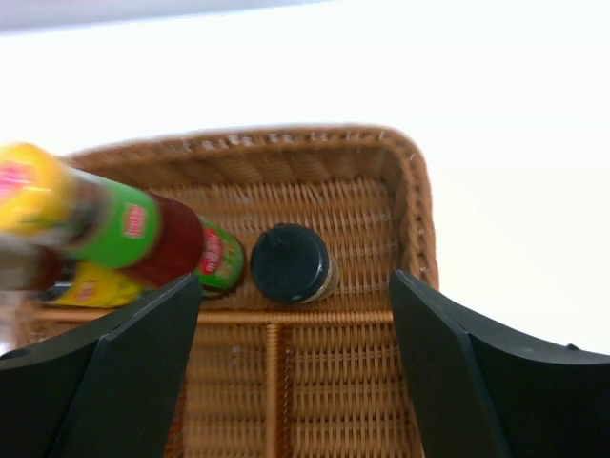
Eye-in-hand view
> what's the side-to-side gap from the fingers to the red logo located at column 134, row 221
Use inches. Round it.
3 inches left
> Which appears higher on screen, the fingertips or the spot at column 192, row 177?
the spot at column 192, row 177
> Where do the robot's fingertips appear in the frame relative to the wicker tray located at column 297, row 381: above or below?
above
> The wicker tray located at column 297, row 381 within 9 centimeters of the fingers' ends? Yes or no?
no
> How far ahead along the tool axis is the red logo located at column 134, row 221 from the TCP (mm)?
29 millimeters
